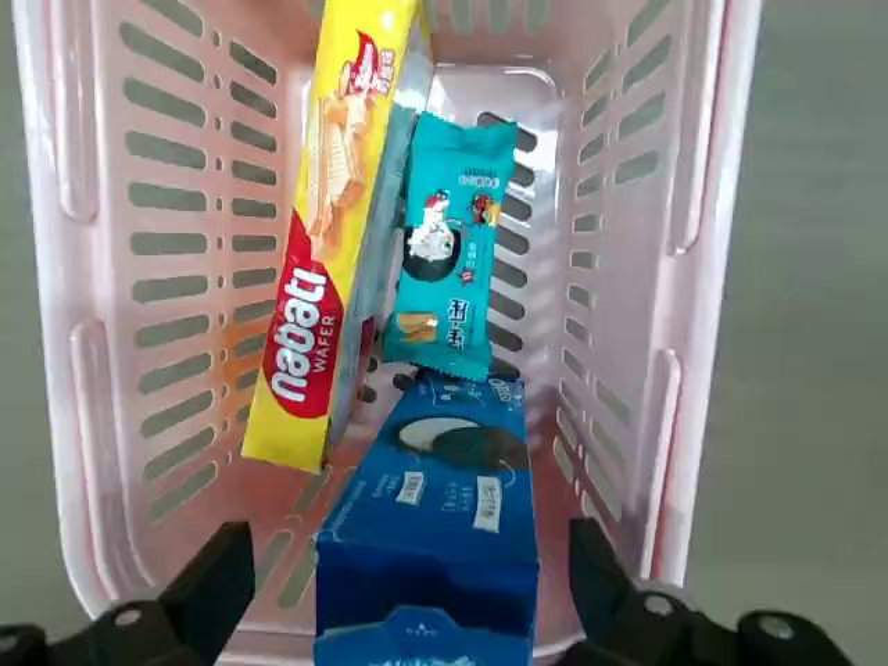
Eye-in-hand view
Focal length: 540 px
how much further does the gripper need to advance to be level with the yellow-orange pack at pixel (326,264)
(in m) 0.060
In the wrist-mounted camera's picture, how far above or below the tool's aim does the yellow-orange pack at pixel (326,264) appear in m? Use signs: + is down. -0.076
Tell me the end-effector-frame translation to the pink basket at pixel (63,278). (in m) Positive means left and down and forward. [0.107, -0.071, 0.012]
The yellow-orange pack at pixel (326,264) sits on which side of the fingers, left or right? left
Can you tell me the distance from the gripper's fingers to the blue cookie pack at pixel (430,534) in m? 0.014
